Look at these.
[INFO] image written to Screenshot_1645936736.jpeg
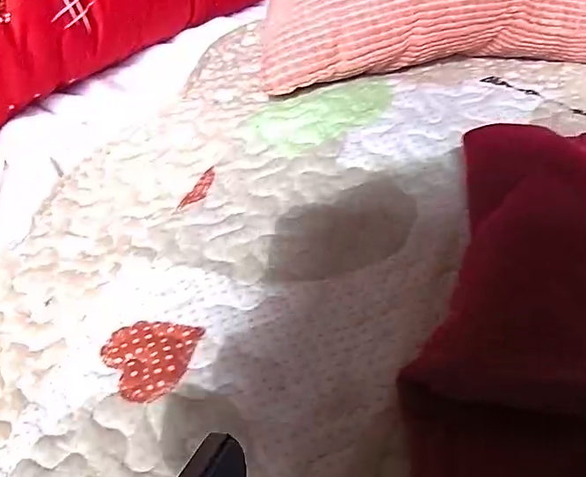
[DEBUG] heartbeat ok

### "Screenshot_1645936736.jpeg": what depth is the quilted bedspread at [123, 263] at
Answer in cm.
26.0

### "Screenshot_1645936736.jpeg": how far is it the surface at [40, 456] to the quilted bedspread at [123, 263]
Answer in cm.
10.4

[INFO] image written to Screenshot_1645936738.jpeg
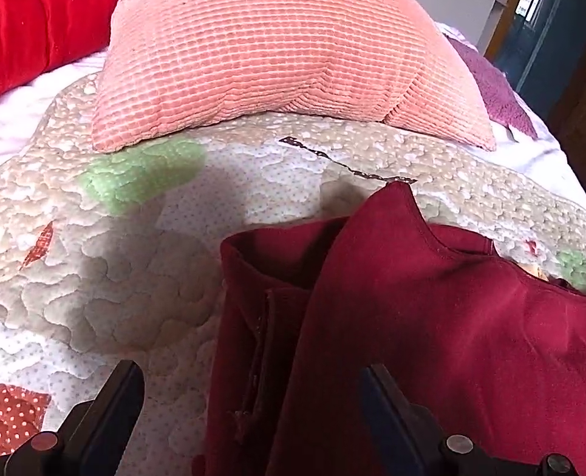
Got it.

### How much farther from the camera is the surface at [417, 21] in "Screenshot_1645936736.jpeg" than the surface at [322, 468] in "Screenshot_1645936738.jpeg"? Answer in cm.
20.6

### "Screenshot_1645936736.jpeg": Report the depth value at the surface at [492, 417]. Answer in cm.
15.6

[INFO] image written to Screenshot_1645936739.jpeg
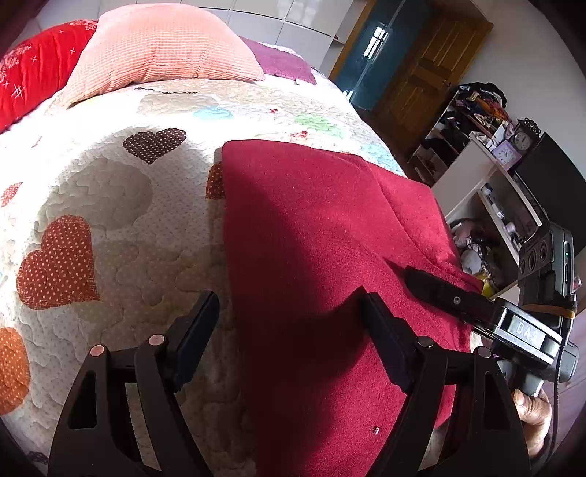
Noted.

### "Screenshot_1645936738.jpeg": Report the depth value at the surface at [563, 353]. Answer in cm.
21.5

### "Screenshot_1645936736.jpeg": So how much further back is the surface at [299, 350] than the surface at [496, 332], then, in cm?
4.8

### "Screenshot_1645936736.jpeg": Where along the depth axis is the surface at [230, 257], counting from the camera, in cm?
25.5

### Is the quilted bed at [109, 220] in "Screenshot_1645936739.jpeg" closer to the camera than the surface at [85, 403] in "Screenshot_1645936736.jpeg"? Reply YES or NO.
YES

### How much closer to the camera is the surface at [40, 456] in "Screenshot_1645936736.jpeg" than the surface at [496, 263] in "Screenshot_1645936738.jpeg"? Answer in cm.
3.9

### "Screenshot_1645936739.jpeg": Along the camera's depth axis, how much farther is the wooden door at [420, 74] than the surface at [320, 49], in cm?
37.4

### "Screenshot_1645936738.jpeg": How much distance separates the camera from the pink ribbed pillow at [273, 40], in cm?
25.1

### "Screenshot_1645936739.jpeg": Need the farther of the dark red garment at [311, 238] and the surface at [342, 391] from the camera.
dark red garment at [311, 238]

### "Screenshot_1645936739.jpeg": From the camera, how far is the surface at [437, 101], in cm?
162.3

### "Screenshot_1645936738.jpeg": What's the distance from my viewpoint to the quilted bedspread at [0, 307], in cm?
16.1

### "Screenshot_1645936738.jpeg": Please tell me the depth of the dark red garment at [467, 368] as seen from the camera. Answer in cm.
18.0

